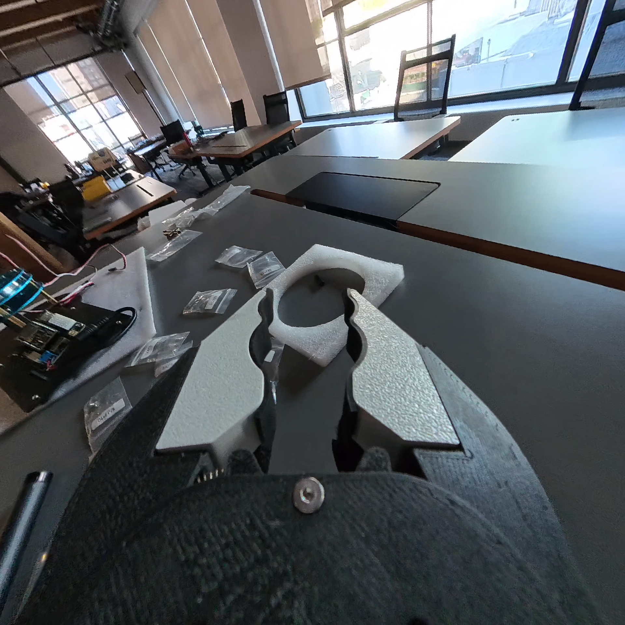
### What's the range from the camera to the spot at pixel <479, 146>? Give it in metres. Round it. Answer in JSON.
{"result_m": 1.25}

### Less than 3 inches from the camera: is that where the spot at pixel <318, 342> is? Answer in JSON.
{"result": false}

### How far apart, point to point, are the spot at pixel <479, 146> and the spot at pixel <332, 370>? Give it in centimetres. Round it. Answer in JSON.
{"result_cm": 155}

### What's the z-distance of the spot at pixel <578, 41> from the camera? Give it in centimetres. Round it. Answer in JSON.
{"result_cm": 203}

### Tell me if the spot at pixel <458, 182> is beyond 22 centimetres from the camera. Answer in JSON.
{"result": true}

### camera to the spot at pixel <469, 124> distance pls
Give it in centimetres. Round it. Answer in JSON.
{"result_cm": 265}

